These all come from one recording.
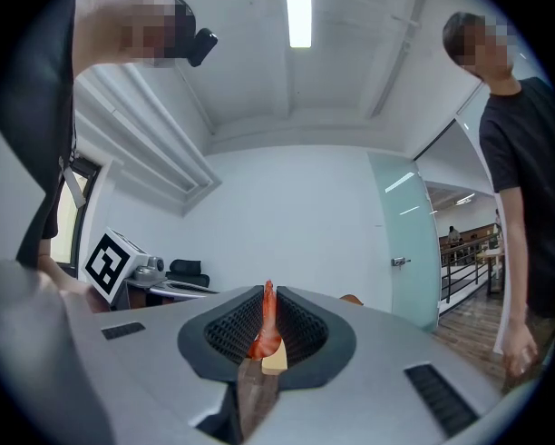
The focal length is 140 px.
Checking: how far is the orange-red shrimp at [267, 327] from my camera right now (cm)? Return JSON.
{"value_cm": 9}
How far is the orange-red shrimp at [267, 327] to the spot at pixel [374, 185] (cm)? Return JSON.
{"value_cm": 186}
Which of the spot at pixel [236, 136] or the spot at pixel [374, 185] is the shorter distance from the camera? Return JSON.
{"value": "spot at pixel [374, 185]"}
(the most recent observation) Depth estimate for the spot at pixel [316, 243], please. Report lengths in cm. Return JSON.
{"value_cm": 133}
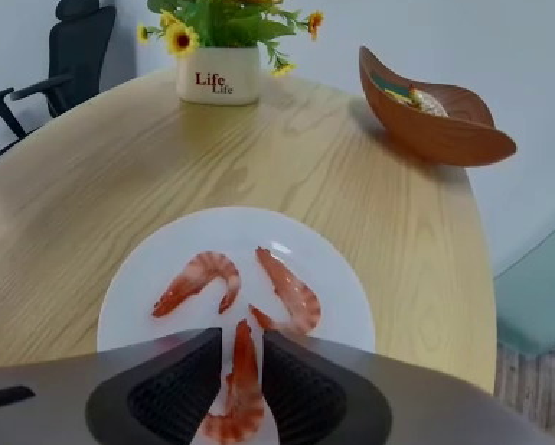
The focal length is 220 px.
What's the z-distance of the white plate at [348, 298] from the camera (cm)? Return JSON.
{"value_cm": 13}
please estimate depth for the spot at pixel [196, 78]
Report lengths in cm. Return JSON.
{"value_cm": 25}
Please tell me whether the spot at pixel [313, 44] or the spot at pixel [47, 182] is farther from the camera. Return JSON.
{"value": "spot at pixel [313, 44]"}
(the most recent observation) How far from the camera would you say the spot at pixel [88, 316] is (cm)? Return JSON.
{"value_cm": 10}
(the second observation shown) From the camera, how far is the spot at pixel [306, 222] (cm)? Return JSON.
{"value_cm": 17}
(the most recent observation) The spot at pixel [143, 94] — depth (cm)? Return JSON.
{"value_cm": 29}
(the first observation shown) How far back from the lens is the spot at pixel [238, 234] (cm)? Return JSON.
{"value_cm": 141}
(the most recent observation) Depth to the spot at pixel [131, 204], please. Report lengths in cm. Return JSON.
{"value_cm": 15}
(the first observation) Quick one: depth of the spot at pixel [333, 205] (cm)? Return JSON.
{"value_cm": 141}
